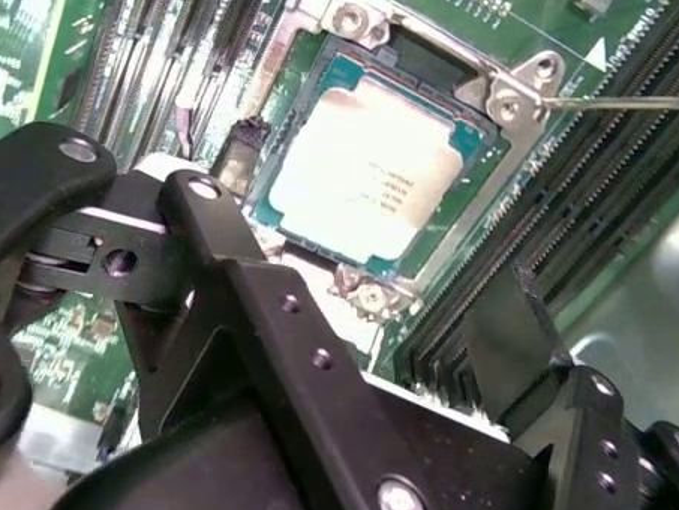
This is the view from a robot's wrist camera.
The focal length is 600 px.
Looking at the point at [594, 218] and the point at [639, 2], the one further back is the point at [594, 218].
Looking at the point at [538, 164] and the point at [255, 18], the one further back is the point at [538, 164].
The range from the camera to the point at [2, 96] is 0.157 m.
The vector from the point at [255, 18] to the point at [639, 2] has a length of 0.094 m.
